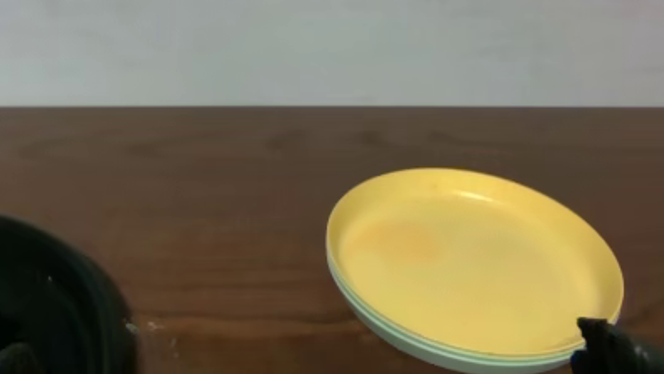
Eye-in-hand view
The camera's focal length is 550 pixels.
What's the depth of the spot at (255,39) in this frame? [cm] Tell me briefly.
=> I'd say 56.8 cm.
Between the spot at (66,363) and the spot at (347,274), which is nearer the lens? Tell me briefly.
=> Going with the spot at (66,363).
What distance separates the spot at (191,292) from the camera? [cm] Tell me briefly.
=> That's 35.1 cm.
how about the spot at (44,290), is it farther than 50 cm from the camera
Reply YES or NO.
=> NO
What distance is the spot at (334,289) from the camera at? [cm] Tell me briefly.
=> Roughly 36.3 cm.
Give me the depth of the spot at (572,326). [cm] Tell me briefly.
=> Close to 34.2 cm.
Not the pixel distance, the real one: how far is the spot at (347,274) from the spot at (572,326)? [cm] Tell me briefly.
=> It comes to 14.1 cm.
